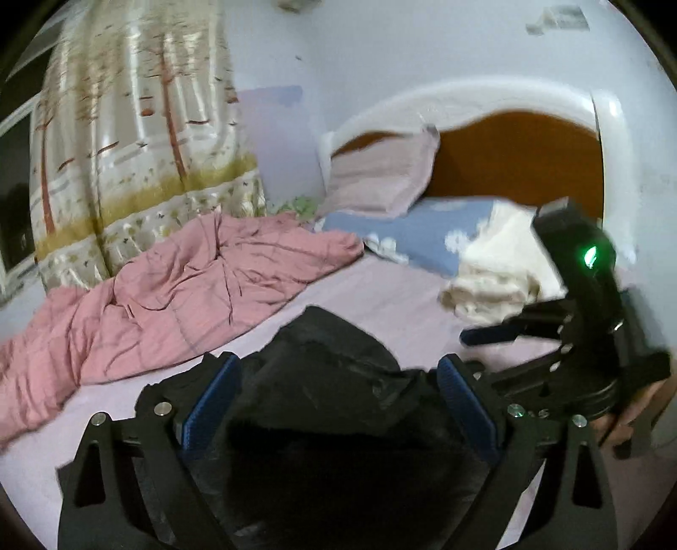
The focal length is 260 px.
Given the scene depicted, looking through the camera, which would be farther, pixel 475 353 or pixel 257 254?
pixel 257 254

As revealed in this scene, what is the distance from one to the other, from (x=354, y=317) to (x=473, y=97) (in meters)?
0.84

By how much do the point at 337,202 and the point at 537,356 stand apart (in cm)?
86.3

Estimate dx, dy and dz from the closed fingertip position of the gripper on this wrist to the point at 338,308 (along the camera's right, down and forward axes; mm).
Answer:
(4, 17, 384)

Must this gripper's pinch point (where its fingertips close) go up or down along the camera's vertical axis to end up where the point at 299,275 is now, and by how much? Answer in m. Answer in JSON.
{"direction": "up", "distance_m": 0.051}

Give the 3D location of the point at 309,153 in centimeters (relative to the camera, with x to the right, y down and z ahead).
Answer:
(-15.9, -73.7, 135.7)

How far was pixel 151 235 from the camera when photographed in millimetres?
885

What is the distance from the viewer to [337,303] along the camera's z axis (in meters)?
0.53

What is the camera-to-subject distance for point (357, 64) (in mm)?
966

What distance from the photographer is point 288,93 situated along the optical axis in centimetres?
117.9

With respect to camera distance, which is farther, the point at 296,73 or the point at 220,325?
the point at 296,73

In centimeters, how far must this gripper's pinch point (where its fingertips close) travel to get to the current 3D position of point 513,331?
15.2

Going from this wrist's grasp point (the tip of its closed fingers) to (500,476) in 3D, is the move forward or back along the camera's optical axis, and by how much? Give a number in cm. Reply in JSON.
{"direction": "back", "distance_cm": 8.9}

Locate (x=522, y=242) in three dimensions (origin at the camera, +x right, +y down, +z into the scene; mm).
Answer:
(329, -71, 372)

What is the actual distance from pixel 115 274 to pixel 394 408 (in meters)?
1.19

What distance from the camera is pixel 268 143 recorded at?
120.6 centimetres

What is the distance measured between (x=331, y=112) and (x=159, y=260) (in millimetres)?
1225

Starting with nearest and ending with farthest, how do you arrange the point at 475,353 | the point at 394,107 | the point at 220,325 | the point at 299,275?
the point at 475,353
the point at 220,325
the point at 299,275
the point at 394,107

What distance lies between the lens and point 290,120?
1240 millimetres

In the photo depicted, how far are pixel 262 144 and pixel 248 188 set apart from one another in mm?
270

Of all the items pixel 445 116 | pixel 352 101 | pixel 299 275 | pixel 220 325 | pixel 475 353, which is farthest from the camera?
pixel 352 101

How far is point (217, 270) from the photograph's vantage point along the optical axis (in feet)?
1.95

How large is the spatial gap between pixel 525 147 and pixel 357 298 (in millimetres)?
713

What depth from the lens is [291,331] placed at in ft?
0.96

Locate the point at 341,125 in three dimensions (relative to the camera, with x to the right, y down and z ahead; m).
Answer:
(0.026, -0.853, 1.230)

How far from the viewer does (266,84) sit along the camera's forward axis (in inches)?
42.96

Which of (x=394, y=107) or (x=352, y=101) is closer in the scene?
(x=394, y=107)
